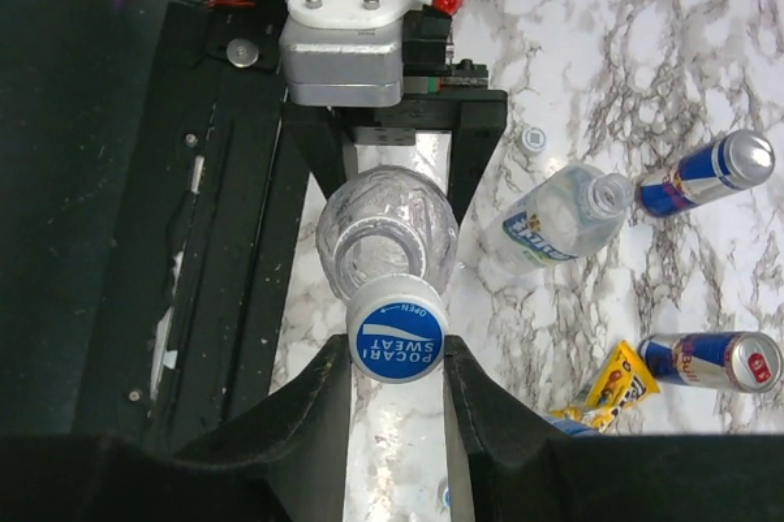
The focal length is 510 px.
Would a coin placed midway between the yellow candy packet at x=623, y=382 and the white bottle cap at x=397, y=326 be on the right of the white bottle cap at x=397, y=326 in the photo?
Yes
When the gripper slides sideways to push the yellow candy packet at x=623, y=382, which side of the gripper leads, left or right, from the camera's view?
Right
